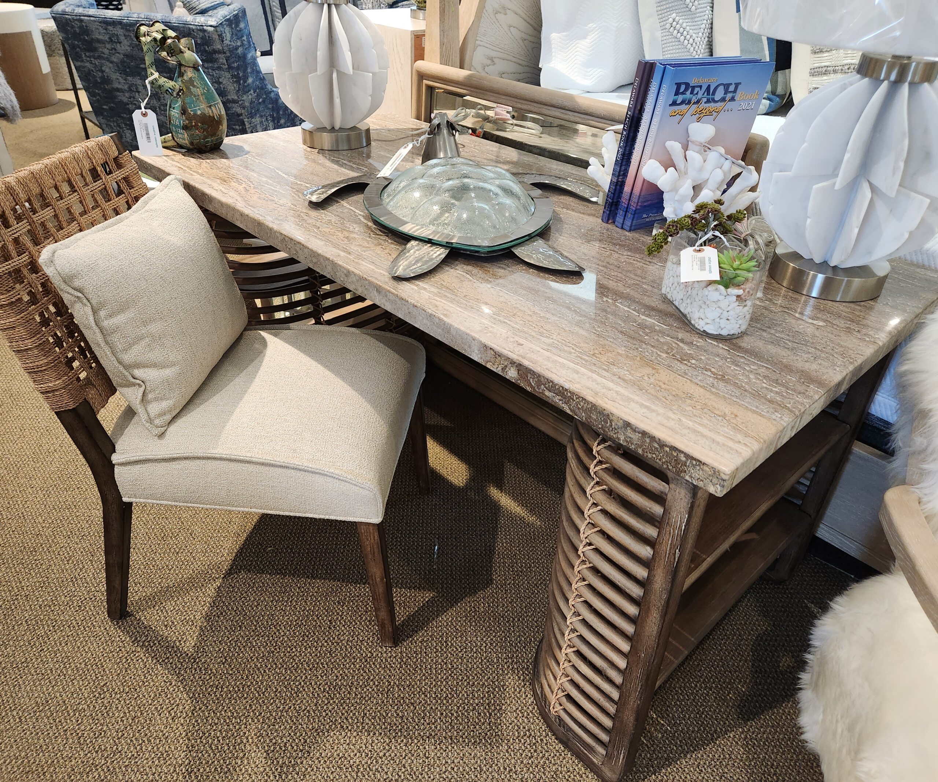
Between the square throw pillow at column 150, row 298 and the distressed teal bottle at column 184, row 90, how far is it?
0.65 m

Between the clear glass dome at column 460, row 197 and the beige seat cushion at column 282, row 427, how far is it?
0.53 m

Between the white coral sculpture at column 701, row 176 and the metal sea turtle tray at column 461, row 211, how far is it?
0.44 m

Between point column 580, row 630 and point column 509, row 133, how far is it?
1.30 m

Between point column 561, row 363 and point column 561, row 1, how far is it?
1.69 m

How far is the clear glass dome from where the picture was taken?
1.52 m

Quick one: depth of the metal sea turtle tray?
1.50 m

